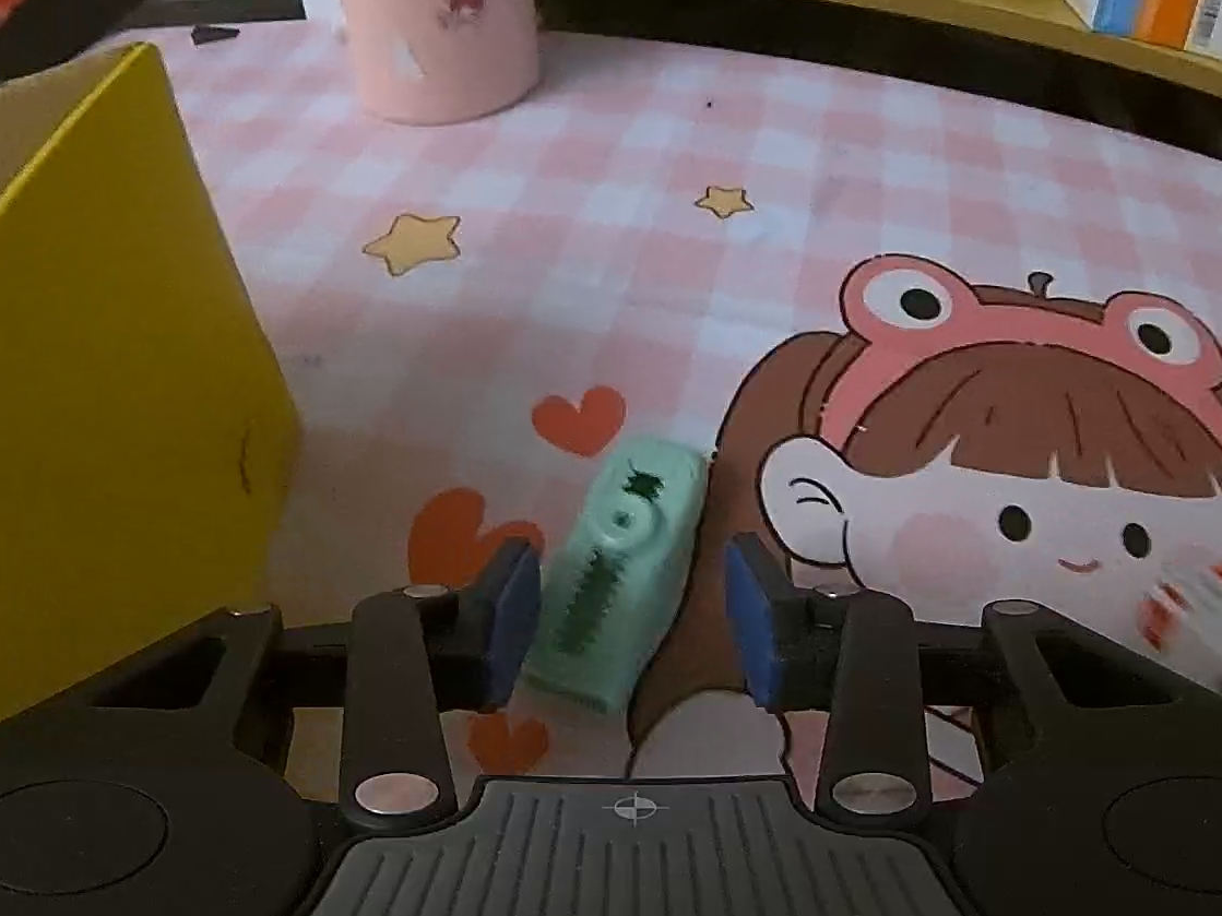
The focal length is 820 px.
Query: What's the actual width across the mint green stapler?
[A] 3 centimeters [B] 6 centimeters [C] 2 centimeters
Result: [A]
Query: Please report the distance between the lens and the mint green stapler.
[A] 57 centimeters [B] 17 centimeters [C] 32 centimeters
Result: [B]
